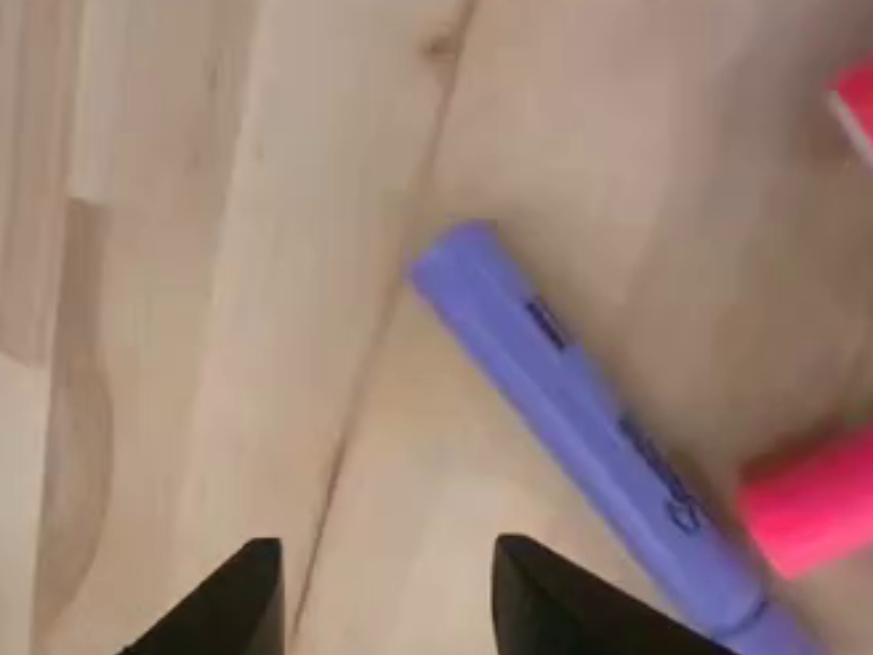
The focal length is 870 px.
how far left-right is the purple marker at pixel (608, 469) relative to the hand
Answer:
1.9 inches right
